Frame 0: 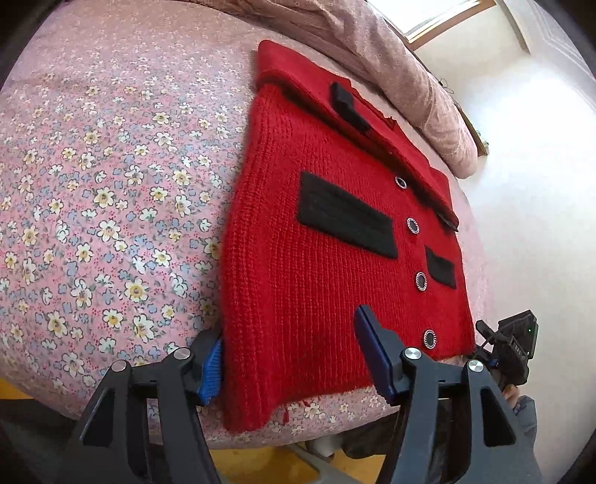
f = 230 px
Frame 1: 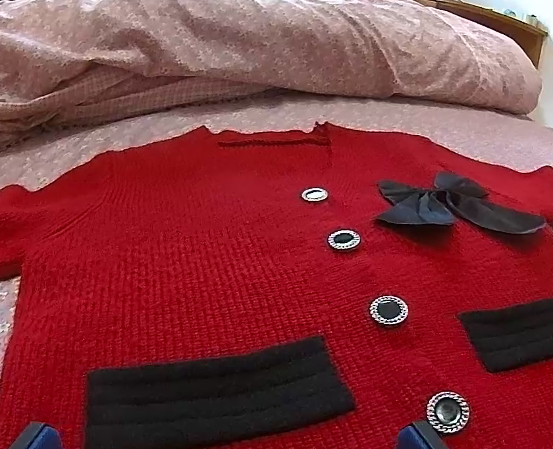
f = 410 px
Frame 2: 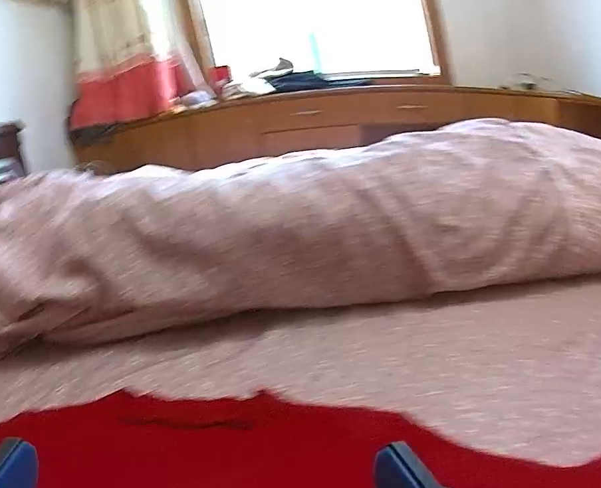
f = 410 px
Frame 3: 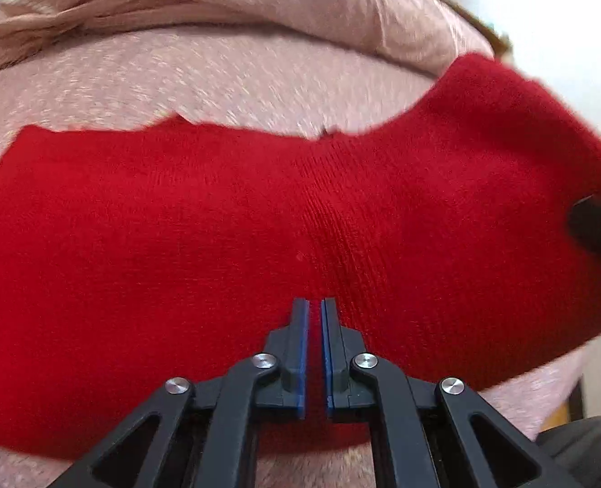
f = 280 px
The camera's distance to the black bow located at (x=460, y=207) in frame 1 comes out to 34.6 cm.
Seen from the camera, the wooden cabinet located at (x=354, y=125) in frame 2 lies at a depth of 207.0 cm.
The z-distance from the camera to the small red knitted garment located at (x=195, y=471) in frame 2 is 26.9 cm.
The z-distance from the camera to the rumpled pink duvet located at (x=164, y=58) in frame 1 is 48.1 cm.
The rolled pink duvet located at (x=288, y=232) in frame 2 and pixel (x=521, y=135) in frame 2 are 48.7 cm apart.
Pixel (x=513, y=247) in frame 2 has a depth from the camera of 47.3 cm.
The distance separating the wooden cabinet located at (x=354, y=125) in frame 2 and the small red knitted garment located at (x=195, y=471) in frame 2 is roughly 200.4 cm.
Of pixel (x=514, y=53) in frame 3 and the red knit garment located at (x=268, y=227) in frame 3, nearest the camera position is the red knit garment located at (x=268, y=227) in frame 3.
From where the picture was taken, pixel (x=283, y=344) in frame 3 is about 9.1 cm away.
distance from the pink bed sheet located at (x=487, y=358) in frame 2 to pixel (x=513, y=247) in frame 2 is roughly 16.9 cm
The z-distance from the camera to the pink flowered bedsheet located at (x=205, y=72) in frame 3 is 25.6 cm.
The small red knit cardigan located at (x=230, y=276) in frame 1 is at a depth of 24.0 cm.
